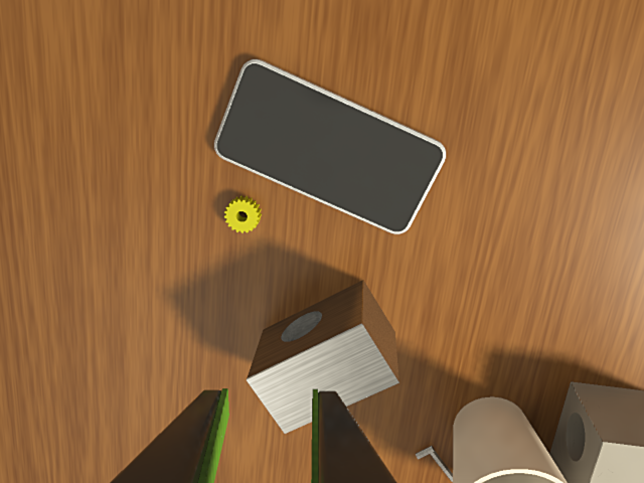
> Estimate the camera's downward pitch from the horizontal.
~69°
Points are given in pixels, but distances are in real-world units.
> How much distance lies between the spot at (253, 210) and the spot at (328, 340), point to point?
~10.2 cm
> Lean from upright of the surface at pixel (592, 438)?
~0°
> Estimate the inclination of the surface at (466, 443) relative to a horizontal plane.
~82°
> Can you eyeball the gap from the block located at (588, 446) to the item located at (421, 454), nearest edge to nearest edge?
~7.2 cm
